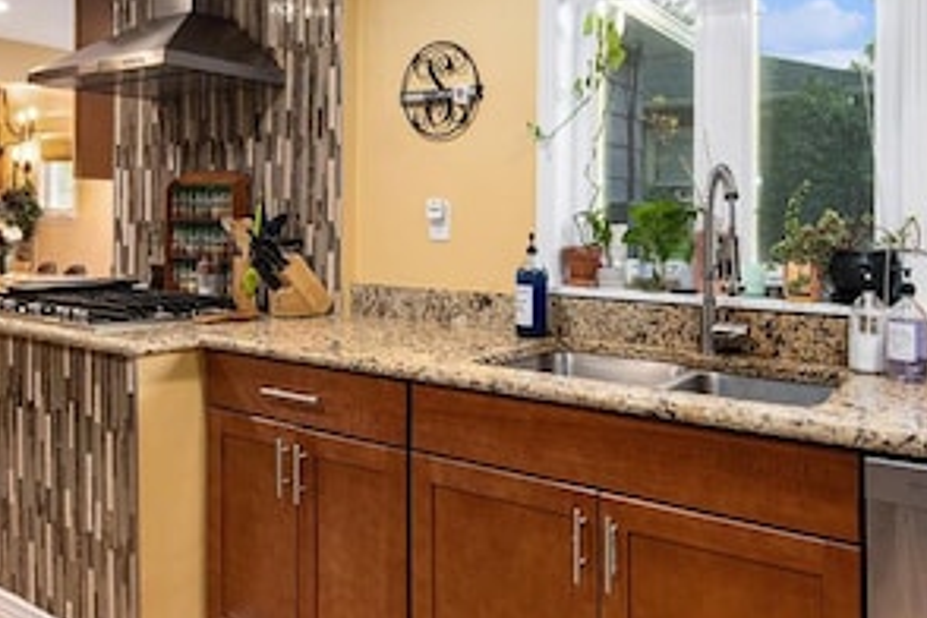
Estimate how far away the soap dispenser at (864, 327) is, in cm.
189.4
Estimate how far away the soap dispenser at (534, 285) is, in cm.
238.3
